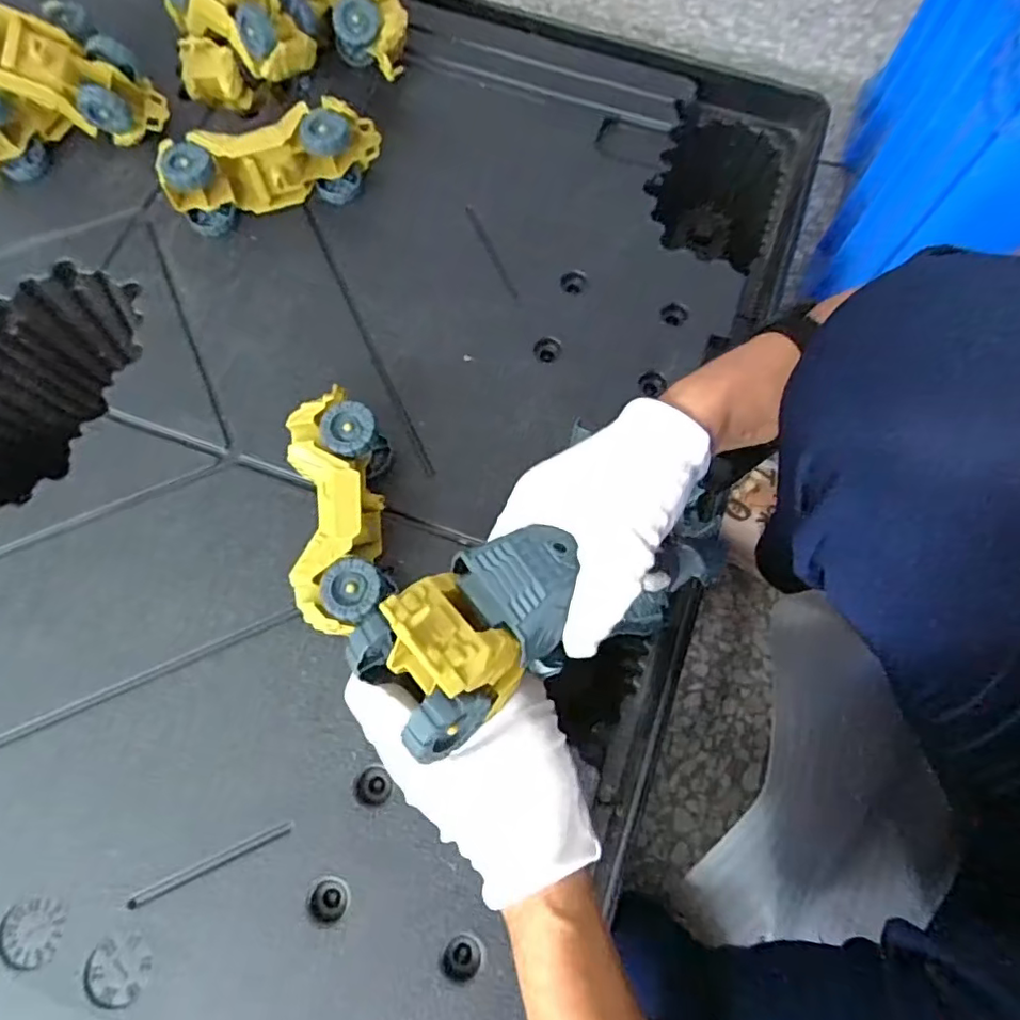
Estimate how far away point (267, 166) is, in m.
0.517
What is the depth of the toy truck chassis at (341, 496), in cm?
45.2
